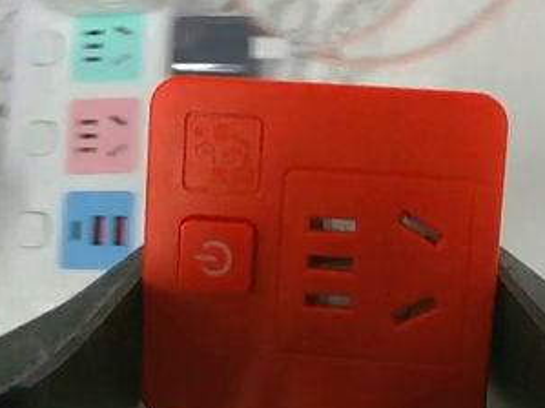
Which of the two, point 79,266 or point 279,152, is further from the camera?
point 79,266

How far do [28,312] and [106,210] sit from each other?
7.7cm

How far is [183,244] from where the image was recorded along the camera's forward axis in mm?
117

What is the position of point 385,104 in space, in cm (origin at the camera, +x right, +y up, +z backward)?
(1.8, 1.6, -11.0)

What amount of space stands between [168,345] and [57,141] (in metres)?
0.227

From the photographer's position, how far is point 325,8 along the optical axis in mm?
333

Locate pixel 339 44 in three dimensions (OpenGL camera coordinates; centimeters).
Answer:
(3.2, 7.5, -33.0)

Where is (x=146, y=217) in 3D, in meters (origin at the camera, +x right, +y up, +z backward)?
(-0.020, -0.002, -0.117)

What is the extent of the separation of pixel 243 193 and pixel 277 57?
0.228m

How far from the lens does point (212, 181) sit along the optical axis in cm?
11.5

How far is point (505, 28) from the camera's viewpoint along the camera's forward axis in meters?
0.312

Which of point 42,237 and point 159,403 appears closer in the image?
point 159,403

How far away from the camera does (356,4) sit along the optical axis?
12.98 inches

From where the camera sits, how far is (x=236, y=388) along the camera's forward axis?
4.74 inches

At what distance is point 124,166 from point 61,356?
0.760 feet

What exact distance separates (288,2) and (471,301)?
9.97 inches

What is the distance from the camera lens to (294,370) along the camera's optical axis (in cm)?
11.8

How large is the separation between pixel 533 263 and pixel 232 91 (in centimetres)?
22.7

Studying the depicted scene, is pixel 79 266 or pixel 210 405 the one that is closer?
pixel 210 405

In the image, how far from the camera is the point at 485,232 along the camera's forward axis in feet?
0.362

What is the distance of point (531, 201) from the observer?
0.303m
